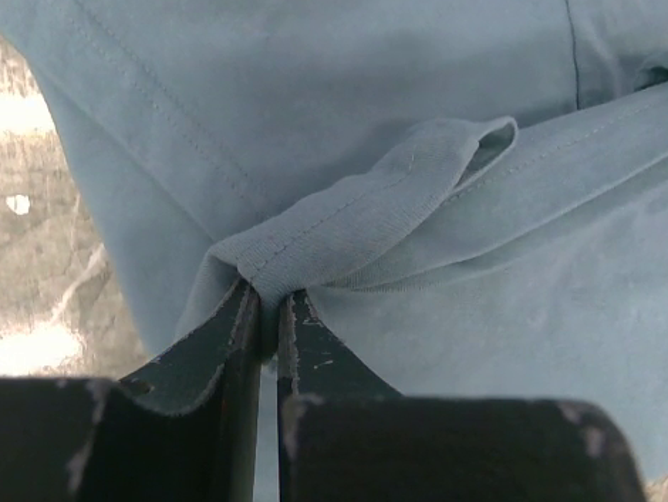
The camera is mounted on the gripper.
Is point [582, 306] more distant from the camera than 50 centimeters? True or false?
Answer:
False.
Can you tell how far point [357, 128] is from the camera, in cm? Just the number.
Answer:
21.0
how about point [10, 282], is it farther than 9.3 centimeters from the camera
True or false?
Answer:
True.
